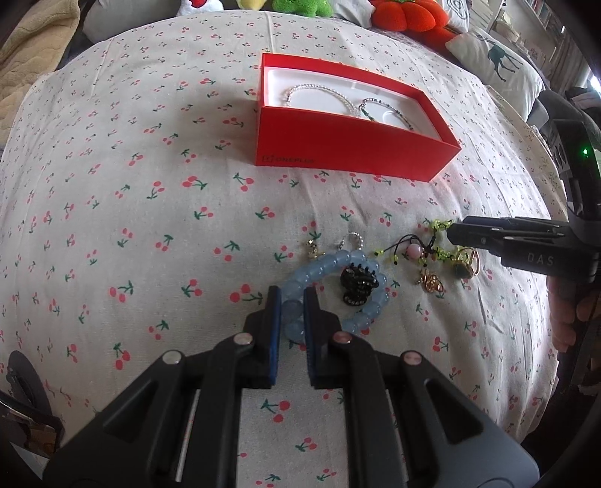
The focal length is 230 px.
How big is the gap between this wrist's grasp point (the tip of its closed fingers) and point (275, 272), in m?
0.017

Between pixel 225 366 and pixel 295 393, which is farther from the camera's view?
pixel 295 393

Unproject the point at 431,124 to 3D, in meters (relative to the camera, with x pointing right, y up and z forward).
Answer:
(0.146, 0.116, 0.185)

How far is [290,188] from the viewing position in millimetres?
166

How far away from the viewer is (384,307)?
139mm

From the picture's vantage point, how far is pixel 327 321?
8.9 cm

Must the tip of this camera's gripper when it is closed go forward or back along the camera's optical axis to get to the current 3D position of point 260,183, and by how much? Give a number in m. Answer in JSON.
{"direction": "forward", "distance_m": 0.034}

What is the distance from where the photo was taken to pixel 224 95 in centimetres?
20.1

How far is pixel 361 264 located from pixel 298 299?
0.050 m

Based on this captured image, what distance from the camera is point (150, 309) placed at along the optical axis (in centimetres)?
11.3

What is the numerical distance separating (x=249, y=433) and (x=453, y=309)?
6.63 inches

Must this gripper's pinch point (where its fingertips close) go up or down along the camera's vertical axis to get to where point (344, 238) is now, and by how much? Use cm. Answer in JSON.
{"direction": "up", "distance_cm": 3.3}

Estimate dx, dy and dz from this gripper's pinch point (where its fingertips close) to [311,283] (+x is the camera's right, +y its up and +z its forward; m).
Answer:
(0.013, 0.006, 0.007)

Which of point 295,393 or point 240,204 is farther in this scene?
point 240,204

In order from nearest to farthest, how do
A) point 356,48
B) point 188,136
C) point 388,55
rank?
point 188,136 → point 356,48 → point 388,55

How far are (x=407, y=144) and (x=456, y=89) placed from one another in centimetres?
42.1

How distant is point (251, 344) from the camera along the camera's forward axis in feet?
0.243

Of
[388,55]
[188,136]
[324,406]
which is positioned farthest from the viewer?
[388,55]

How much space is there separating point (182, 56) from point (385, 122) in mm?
295

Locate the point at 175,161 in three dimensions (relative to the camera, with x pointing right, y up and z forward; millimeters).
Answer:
(-89, 58, 157)

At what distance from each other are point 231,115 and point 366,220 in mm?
153

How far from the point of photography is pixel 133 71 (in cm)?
21.3

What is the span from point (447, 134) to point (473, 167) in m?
0.120

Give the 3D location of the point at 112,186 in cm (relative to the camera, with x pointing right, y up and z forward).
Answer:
(-14.0, 4.0, 13.9)

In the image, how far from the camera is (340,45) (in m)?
0.281

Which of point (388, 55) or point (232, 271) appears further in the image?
point (388, 55)

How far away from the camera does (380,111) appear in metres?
0.183
